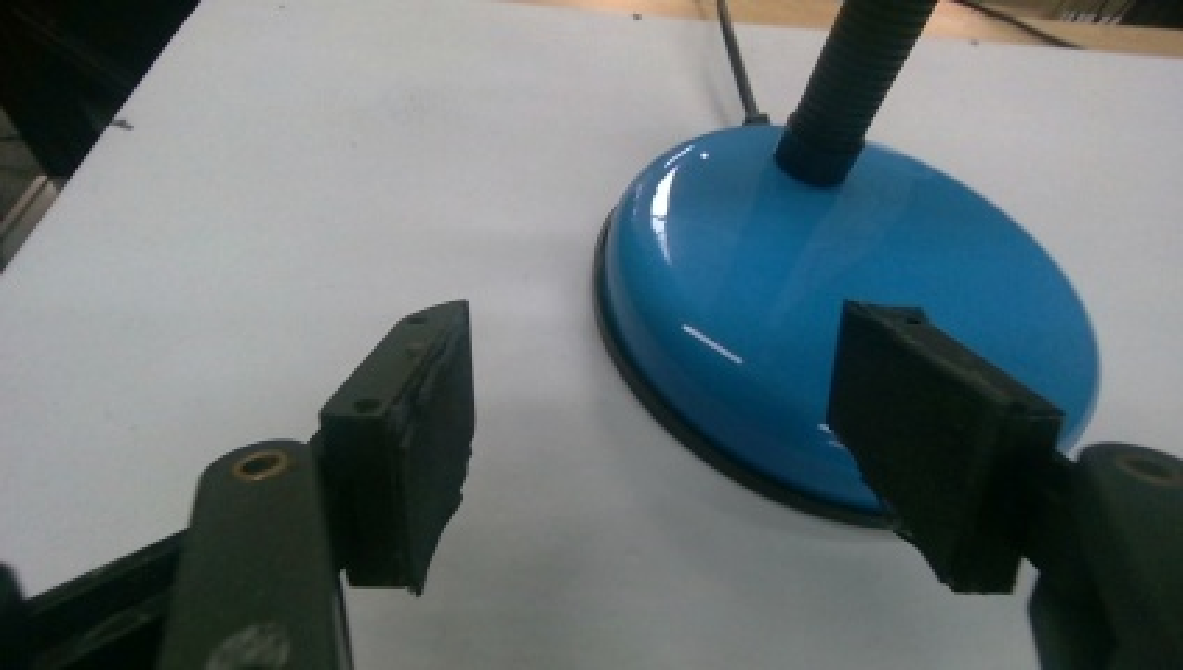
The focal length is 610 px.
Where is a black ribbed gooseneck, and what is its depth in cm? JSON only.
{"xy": [816, 121], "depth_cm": 17.7}
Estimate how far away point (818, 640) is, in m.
0.123
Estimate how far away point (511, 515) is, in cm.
13.2
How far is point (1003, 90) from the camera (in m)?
0.313
